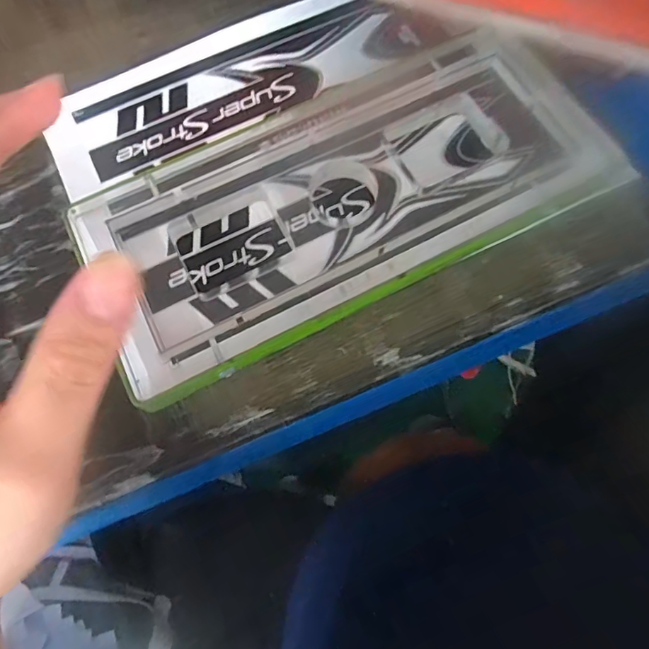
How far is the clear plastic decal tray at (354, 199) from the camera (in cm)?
29.9
